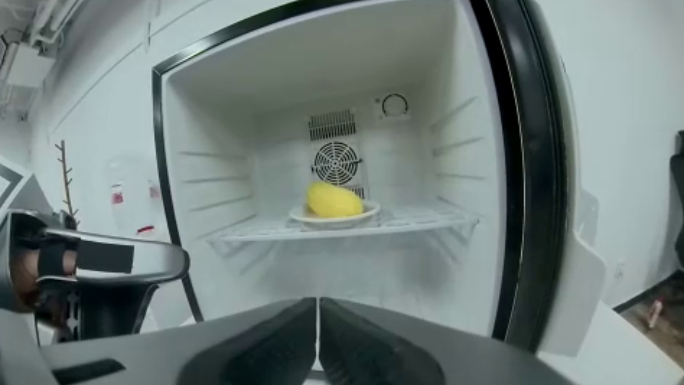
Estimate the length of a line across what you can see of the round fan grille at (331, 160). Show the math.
Physical size ~ 8.3 cm
Edges: (316, 156), (357, 169)
Size in pixels = sqrt((357 - 316)**2 + (169 - 156)**2) = 43 px
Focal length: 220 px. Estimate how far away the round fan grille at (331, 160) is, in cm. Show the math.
Distance from the camera = focal length * physical size / size in pixels = 220 * 8.3 / 43 = 42.5 cm
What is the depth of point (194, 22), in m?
0.98
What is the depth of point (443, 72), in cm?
24.1
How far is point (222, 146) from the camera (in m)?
0.36
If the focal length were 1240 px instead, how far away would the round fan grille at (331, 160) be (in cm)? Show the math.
Distance from the camera = focal length * physical size / size in pixels = 1240 * 8.3 / 43 = 239.3 cm
